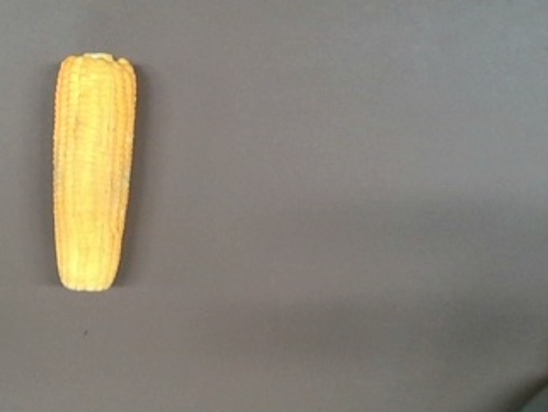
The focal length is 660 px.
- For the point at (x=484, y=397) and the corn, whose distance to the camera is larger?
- I'd go with the point at (x=484, y=397).
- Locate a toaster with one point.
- I can't spot any toaster.
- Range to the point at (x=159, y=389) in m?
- Maybe 0.481 m.
